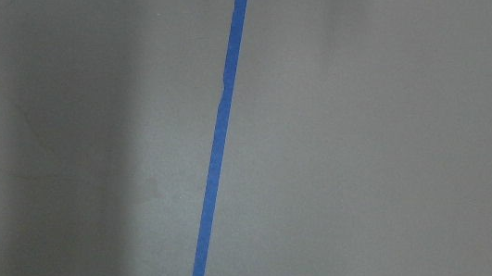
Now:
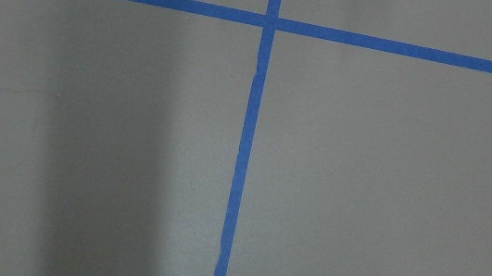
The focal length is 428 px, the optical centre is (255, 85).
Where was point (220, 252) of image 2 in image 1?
[222, 91]
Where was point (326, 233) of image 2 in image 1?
[328, 69]
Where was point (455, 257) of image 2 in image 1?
[455, 91]
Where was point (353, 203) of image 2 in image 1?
[354, 37]
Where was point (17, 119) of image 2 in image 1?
out of view
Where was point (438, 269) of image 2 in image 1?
[439, 104]
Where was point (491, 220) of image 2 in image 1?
[490, 53]
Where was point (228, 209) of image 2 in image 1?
[229, 47]
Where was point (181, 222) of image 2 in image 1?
[182, 61]
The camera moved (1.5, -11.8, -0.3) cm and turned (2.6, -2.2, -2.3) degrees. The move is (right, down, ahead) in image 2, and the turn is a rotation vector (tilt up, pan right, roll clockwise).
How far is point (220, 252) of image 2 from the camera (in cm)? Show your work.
Same point in image 1: (222, 91)
Lens distortion: small
Corrected for the turn = (222, 91) rotated by (-2.6, 2.2, 2.3) degrees = (238, 109)
Parallax in y = 109 - 252 = -143 px
Pixels from centre = 109 - 85 = 24 px
Depth = (focal length * move down - pixels from centre * move ahead) / parallax = (428 * (-11.8) - 24 * (-0.3)) / (-143) = (-5050.4 - (-7.2)) / (-143) = -5043.2 / (-143) = 35.3 cm
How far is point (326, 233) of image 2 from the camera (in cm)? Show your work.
Same point in image 1: (328, 69)
Lens distortion: small
Corrected for the turn = (328, 69) rotated by (-2.6, 2.2, 2.3) degrees = (345, 92)
Parallax in y = 92 - 233 = -141 px
Pixels from centre = 92 - 85 = 7 px
Depth = (focal length * move down - pixels from centre * move ahead) / parallax = (428 * (-11.8) - 7 * (-0.3)) / (-141) = (-5050.4 - (-2.1)) / (-141) = -5048.3 / (-141) = 35.8 cm
